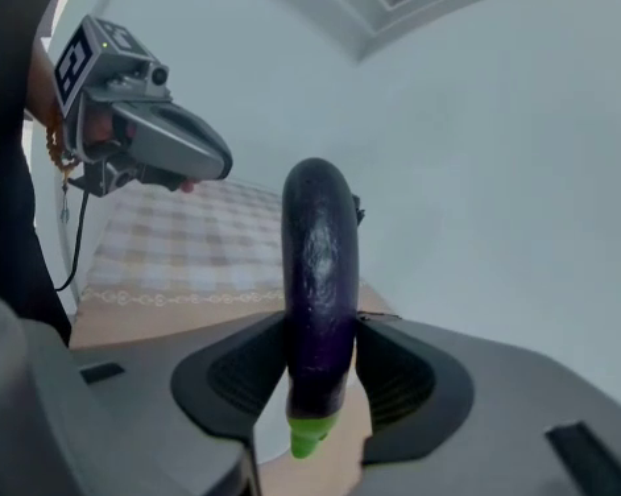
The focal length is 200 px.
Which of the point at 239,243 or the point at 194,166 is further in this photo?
the point at 239,243

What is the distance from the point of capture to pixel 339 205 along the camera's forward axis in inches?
4.02

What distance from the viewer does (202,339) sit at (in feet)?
0.24

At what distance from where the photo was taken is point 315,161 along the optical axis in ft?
0.35

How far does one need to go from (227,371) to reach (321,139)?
930mm

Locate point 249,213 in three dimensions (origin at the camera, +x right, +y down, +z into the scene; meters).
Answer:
(-0.193, -0.107, 0.611)

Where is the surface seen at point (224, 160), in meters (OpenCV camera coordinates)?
(-0.069, -0.067, 0.141)

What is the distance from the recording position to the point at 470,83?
0.34 m

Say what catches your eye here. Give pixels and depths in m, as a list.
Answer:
- eggplant [321,277]: 0.098 m

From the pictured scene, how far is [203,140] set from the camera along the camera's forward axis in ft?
0.43

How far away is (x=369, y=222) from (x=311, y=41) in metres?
0.76

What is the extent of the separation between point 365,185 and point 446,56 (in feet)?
1.72

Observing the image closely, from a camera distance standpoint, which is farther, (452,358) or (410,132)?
(410,132)

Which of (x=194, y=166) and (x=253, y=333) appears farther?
(x=194, y=166)

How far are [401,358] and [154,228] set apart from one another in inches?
18.06

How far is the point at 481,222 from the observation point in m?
0.36

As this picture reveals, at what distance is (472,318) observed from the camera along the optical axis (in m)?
0.37

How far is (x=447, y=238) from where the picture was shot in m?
0.43
